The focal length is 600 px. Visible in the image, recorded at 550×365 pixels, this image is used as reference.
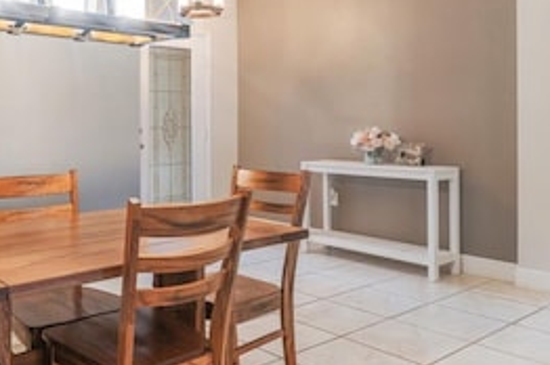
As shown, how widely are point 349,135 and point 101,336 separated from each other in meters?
3.81

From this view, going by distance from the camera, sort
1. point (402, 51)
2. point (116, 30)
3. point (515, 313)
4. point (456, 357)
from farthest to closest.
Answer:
point (402, 51) → point (515, 313) → point (456, 357) → point (116, 30)

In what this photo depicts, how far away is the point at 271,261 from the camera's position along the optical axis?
504 centimetres

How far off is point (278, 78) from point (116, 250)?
13.7ft

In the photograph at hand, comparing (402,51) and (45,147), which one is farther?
(402,51)

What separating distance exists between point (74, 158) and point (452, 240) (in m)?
2.81

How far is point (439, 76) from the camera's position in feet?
15.7

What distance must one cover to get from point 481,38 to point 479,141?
74 centimetres

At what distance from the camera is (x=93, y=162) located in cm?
369

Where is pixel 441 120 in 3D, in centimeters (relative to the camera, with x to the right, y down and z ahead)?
(122, -50, 482)

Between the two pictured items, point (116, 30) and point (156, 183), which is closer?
point (116, 30)

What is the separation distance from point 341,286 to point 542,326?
1.19 meters

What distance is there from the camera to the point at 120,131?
12.5 feet

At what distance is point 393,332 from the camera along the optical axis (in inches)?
137

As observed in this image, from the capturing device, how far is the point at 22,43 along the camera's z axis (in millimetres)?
3236

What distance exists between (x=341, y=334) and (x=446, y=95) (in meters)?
2.22

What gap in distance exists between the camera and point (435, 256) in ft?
15.0

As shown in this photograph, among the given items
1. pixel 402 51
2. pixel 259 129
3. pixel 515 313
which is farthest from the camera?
pixel 259 129

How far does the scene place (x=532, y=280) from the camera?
4.44 metres

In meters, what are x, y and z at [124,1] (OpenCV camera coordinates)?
(-0.61, -0.74, 2.30)

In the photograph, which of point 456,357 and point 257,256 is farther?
point 257,256

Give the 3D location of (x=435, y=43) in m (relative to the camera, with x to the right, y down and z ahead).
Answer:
(1.19, -1.09, 4.78)

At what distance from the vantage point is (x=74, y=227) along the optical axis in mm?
2310
